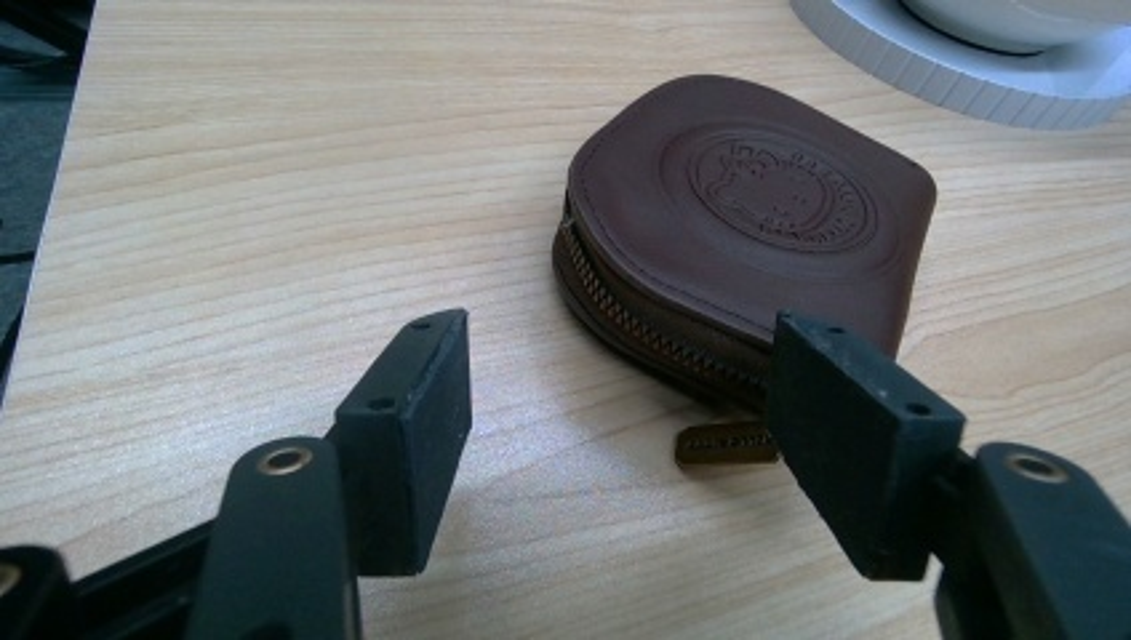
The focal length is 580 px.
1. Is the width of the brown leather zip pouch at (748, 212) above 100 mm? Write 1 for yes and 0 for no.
0
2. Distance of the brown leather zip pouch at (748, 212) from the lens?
13.8 cm
